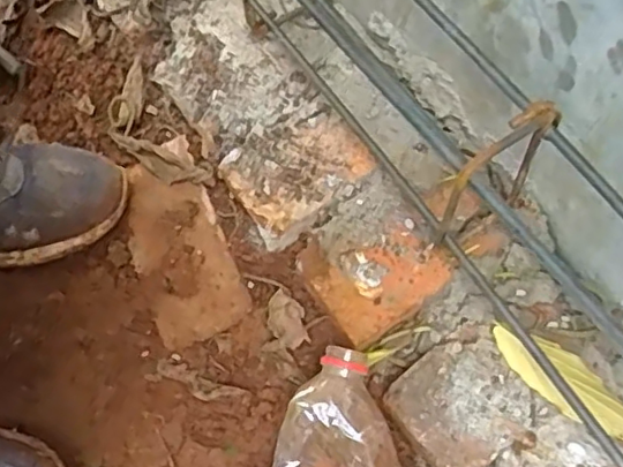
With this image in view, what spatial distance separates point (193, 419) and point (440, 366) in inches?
7.21

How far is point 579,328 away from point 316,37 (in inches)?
12.08

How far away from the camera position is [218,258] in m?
0.523

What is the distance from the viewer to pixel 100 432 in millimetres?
482

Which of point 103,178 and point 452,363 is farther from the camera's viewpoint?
point 103,178

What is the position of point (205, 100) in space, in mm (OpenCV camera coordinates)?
(-84, -105, 540)

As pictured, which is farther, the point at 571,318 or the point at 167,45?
the point at 167,45

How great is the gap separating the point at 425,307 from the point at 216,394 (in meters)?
0.164

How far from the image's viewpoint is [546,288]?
1.482ft

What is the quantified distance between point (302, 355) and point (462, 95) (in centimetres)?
22.0

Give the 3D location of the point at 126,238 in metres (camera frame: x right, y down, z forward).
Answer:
(-0.150, 0.004, 0.549)

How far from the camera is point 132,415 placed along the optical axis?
0.491m

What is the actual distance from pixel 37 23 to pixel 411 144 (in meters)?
0.362

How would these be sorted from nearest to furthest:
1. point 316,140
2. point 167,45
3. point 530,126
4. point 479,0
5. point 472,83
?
point 530,126 < point 479,0 < point 472,83 < point 316,140 < point 167,45

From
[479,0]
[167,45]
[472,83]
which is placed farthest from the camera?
[167,45]

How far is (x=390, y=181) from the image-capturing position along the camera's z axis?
494 millimetres

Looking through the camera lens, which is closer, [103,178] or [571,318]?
[571,318]

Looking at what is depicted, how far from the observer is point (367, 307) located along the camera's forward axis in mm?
458

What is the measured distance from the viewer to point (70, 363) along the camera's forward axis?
1.656 feet

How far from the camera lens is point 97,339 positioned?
1.699 ft

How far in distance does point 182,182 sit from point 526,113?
0.279 m

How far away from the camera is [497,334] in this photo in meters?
0.443

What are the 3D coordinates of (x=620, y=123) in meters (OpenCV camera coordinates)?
(0.164, -0.058, 0.367)
